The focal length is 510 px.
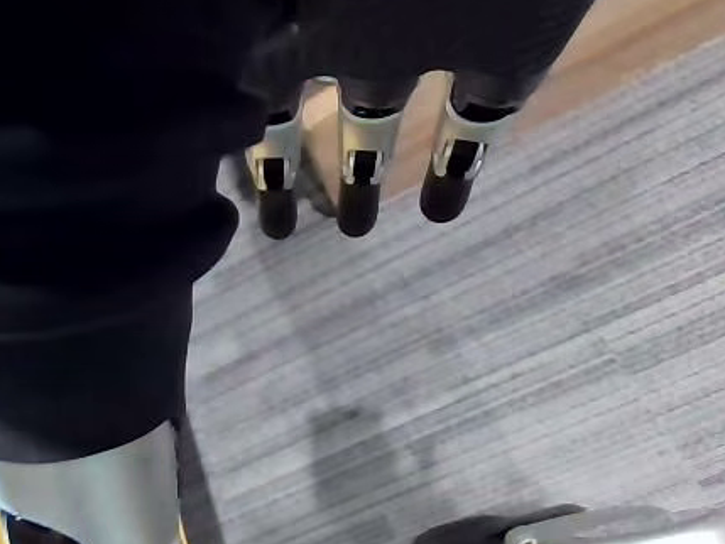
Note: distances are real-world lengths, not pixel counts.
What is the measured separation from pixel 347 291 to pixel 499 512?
1.020 feet

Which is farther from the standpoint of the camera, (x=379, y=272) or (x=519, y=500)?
(x=379, y=272)

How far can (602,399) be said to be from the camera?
57.5cm

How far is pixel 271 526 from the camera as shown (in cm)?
57.5

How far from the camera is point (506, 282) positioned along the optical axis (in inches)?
25.18

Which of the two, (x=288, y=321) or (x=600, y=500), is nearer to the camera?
(x=600, y=500)

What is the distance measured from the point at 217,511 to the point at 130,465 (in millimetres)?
620

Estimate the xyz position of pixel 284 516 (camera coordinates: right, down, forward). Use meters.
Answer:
(-0.091, 0.293, 0.577)

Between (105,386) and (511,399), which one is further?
(511,399)

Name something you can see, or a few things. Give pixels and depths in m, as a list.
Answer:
- grey carpet floor (565,359): 0.597 m

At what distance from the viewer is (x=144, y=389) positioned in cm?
5.6

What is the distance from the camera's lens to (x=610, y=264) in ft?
2.058

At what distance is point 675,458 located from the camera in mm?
544

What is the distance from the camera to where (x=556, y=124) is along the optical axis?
701 mm

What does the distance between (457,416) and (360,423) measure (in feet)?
0.364

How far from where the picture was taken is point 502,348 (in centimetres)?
61.2

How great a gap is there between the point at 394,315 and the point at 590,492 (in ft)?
0.922

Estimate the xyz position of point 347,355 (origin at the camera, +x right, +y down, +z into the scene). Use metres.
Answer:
(-0.019, 0.105, 0.638)
